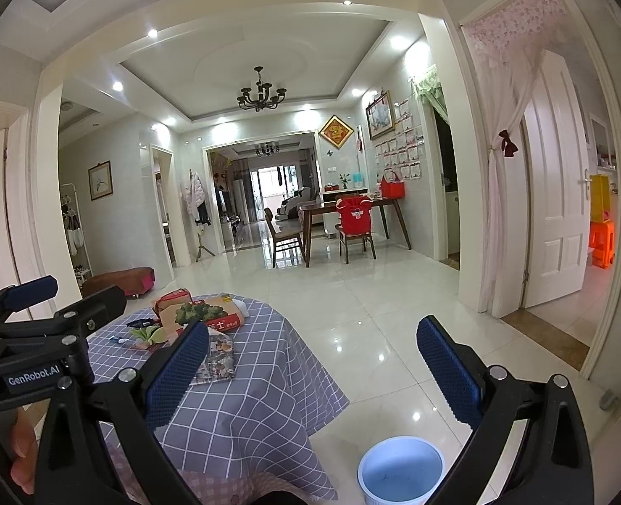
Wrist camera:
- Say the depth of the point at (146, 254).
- Around 3.049 meters.
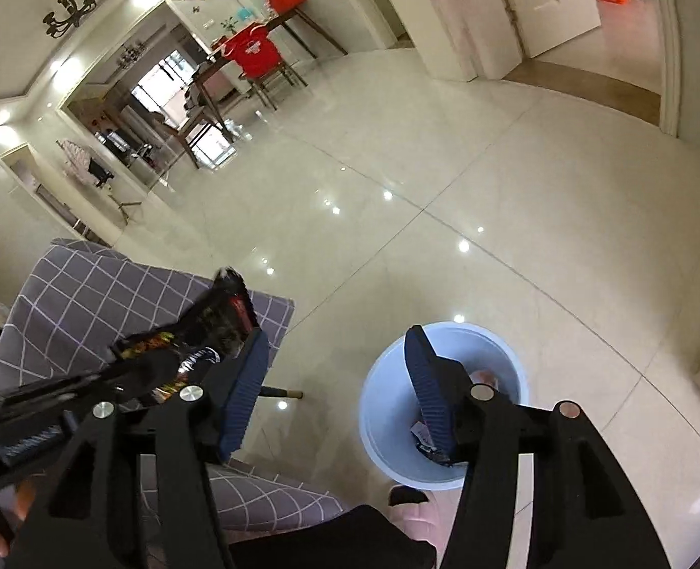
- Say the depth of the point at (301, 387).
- Around 0.828 meters.
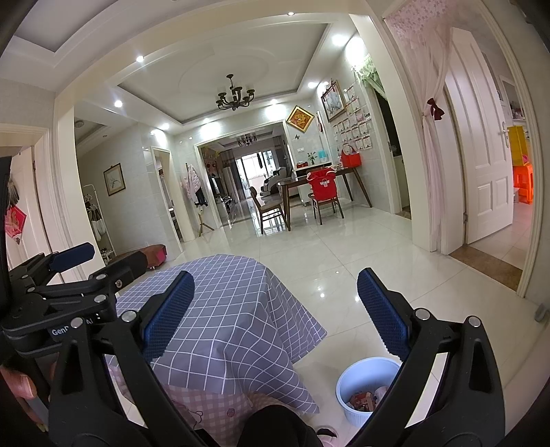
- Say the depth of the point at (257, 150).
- Around 4.974 meters.
